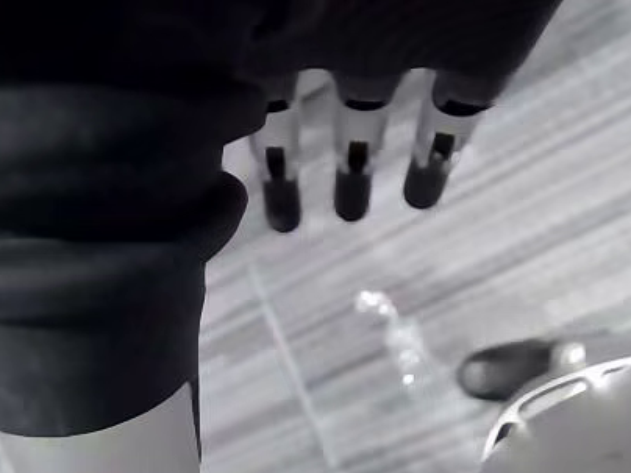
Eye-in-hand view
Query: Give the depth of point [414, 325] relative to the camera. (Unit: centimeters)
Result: 56.0 centimeters
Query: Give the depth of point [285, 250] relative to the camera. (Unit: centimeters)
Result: 64.7 centimeters
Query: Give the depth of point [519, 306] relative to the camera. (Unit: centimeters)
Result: 52.0 centimeters
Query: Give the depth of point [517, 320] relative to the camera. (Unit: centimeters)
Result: 51.7 centimeters
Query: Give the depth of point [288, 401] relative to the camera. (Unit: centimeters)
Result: 60.8 centimeters
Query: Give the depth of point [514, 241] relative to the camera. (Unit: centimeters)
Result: 53.6 centimeters
